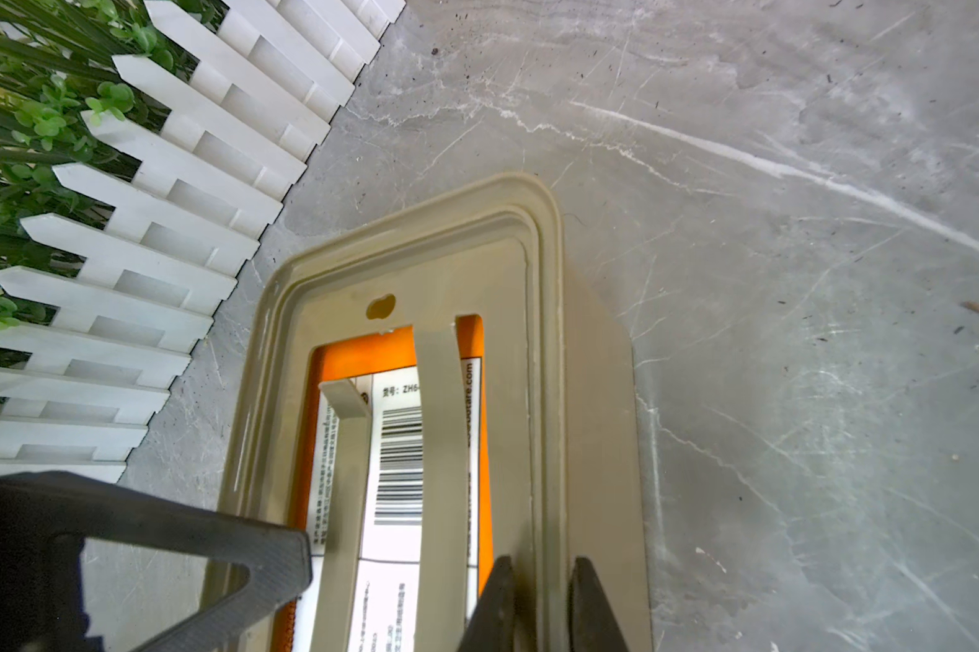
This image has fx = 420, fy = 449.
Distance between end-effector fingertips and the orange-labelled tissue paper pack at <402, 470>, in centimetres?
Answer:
Approximately 5.8 centimetres
